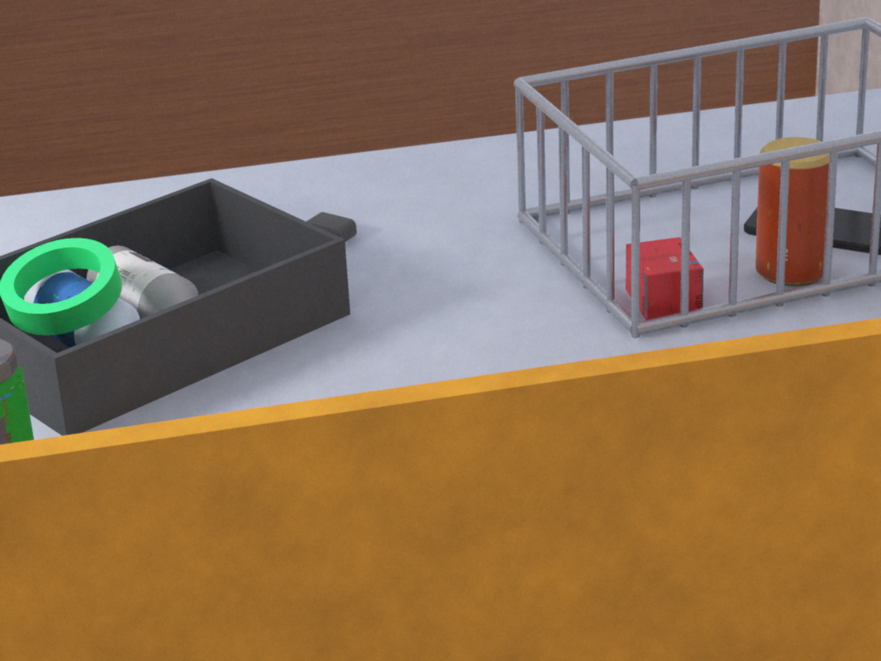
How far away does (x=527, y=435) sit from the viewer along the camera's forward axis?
1.202m

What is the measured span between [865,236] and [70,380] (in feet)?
2.487

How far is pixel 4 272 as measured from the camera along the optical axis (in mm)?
1721

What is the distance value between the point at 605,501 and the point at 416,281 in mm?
603

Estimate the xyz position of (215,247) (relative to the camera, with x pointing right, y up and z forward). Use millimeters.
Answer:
(-217, 80, 1876)

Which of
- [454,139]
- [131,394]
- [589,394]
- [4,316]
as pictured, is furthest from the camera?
[454,139]

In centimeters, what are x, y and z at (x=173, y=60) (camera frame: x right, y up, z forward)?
(-60.9, 61.6, 443.3)

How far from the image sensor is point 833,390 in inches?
48.63

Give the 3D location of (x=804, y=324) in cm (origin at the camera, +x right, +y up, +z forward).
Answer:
(31.8, 0.5, 169.9)

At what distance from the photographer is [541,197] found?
1.843 metres

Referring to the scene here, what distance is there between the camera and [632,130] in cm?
210.7

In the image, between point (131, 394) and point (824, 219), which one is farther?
point (824, 219)

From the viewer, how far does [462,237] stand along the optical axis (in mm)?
1887

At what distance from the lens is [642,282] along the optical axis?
1.714 m

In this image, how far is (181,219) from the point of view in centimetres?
183.6

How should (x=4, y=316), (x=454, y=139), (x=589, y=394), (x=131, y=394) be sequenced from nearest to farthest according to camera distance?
(x=589, y=394) < (x=131, y=394) < (x=4, y=316) < (x=454, y=139)

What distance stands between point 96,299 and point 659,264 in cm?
48.9

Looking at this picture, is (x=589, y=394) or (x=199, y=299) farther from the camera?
(x=199, y=299)

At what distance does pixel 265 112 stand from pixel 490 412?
3010mm

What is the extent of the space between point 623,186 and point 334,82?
235.9 cm

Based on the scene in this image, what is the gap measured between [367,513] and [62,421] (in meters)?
0.459

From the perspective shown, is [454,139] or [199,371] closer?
[199,371]

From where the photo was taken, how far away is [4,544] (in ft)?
3.803
